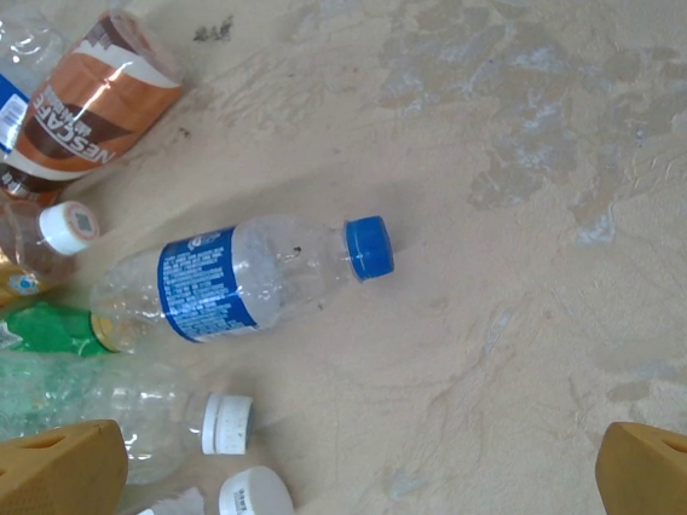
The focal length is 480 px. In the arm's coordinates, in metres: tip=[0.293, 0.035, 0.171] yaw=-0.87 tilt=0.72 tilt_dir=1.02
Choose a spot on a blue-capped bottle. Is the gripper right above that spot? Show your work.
Blue-capped bottle: at (257, 275)
Going straight down, the gripper lands at: (446, 401)
Gap right in the picture: about -0.080 m
Gap up in the picture: about 0.058 m
Picture right, in the arm's axes = (cos(yaw), sin(yaw)) = (cos(-0.87), sin(-0.87)) = (0.645, -0.764)
Picture up, in the arm's axes = (-sin(yaw), cos(yaw)) = (0.764, 0.645)
Move = gap right * picture right + gap up * picture up = -0.080 * (0.645, -0.764) + 0.058 * (0.764, 0.645) = (-0.007, 0.099) m
Goal = tip + move = (0.293, 0.035) + (-0.007, 0.099) = (0.286, 0.134) m
Distance to move = sqrt((-0.007)^2 + 0.099^2) = 0.099 m
Lined up (within 0.02 m)? 0.099 >= 0.02, so no
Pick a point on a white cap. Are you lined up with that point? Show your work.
White cap: at (257, 510)
Going straight down, the gripper lands at: (446, 401)
Gap right in the picture: about -0.085 m
Gap up in the picture: about -0.049 m
Picture right, in the arm's axes = (cos(yaw), sin(yaw)) = (cos(-0.87), sin(-0.87)) = (0.645, -0.764)
Picture up, in the arm's axes = (-sin(yaw), cos(yaw)) = (0.764, 0.645)
Move = gap right * picture right + gap up * picture up = -0.085 * (0.645, -0.764) + (-0.049) * (0.764, 0.645) = (-0.092, 0.033) m
Goal = tip + move = (0.293, 0.035) + (-0.092, 0.033) = (0.201, 0.068) m
Distance to move = sqrt((-0.092)^2 + 0.033^2) = 0.098 m
Lined up (within 0.02 m)? 0.098 >= 0.02, so no
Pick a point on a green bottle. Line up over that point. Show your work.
Green bottle: at (44, 327)
Going straight down, the gripper lands at: (446, 401)
Gap right in the picture: about -0.232 m
Gap up in the picture: about 0.040 m
Picture right, in the arm's axes = (cos(yaw), sin(yaw)) = (cos(-0.87), sin(-0.87)) = (0.645, -0.764)
Picture up, in the arm's axes = (-sin(yaw), cos(yaw)) = (0.764, 0.645)
Move = gap right * picture right + gap up * picture up = -0.232 * (0.645, -0.764) + 0.040 * (0.764, 0.645) = (-0.119, 0.203) m
Goal = tip + move = (0.293, 0.035) + (-0.119, 0.203) = (0.174, 0.238) m
Distance to move = sqrt((-0.119)^2 + 0.203^2) = 0.235 m
Lined up already (within 0.02 m)? 0.235 >= 0.02, so no
